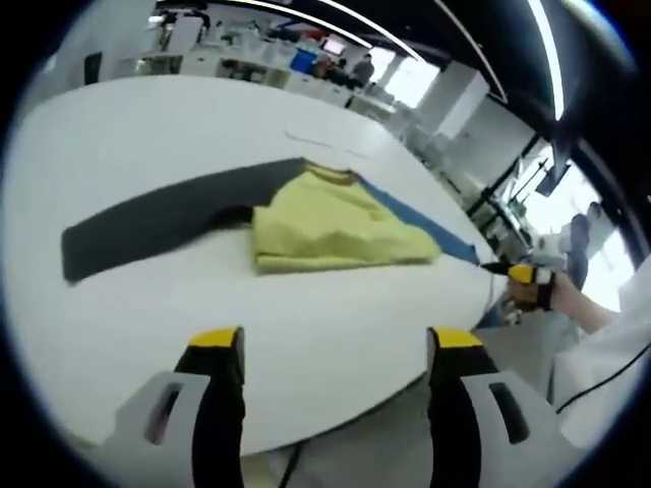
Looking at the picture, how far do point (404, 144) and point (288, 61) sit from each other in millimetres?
1753

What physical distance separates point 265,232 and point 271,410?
188 mm

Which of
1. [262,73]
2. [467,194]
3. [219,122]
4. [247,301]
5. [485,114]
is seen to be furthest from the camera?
[485,114]

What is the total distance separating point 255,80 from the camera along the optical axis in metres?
3.039

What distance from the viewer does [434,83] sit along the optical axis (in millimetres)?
3377

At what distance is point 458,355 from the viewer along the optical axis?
7.2 cm

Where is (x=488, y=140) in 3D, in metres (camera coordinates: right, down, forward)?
(3.374, -2.148, 3.466)

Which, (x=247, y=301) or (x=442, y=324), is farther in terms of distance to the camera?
(x=442, y=324)

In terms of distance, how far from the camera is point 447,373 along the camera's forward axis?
0.063 meters

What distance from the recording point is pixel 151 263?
6.69 inches

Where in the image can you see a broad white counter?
(122, 305)

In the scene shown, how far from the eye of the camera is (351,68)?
3.691 meters

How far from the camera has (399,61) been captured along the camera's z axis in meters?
4.371

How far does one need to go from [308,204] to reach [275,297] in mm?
176

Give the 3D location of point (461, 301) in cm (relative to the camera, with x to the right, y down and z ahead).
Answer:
(26.4, 13.0, 38.1)

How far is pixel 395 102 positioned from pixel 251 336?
194.01 inches

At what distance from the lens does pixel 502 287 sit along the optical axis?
0.551 m

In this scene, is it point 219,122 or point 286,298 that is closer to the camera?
point 286,298
